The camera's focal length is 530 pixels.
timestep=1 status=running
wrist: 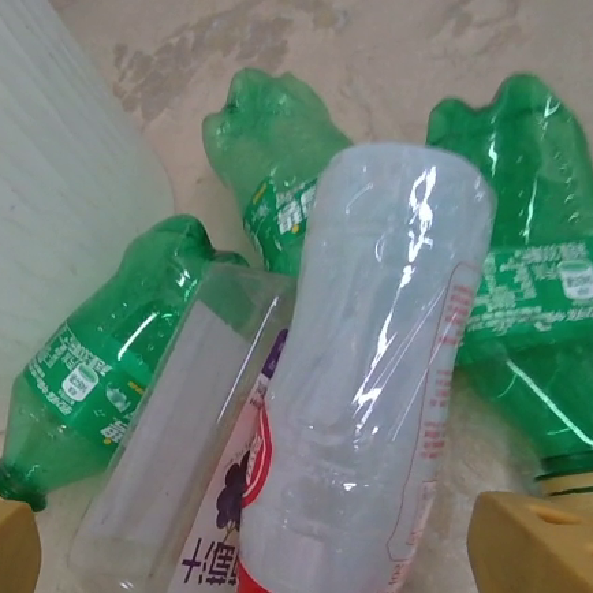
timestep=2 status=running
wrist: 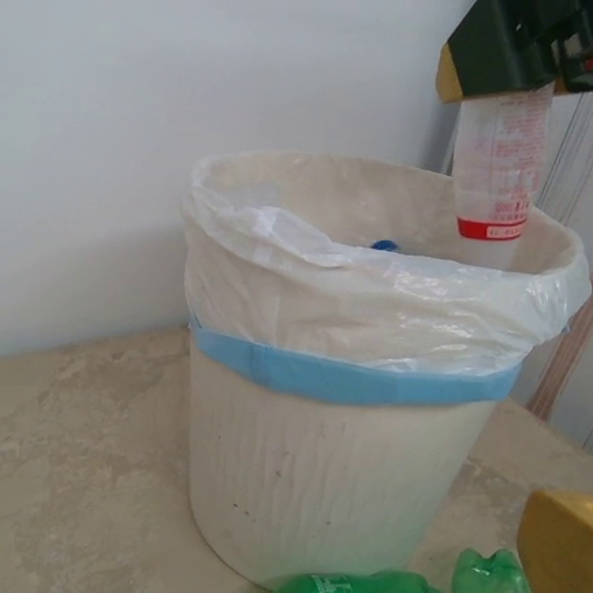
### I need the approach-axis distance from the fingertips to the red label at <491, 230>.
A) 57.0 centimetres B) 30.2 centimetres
B)

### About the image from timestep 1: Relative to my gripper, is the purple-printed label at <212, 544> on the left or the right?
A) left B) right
A)

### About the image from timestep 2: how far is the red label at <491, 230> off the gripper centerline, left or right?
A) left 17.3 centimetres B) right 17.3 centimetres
B)

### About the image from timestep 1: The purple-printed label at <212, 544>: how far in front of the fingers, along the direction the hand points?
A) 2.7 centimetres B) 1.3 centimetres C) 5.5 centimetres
C)

